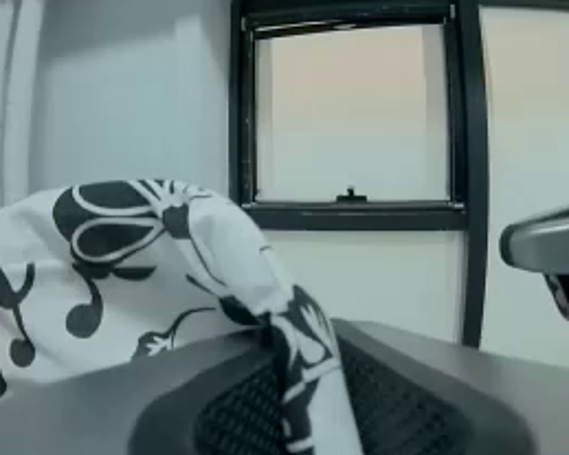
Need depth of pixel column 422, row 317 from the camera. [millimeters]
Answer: I'd say 1295 millimeters.
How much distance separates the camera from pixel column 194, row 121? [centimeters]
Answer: Estimated at 101.7 centimeters.
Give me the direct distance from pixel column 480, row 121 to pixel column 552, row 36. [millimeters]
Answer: Around 531 millimeters.
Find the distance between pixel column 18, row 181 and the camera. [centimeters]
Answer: I'd estimate 101.1 centimeters.
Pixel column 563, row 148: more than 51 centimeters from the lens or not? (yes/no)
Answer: yes
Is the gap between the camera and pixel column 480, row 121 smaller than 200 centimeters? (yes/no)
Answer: yes
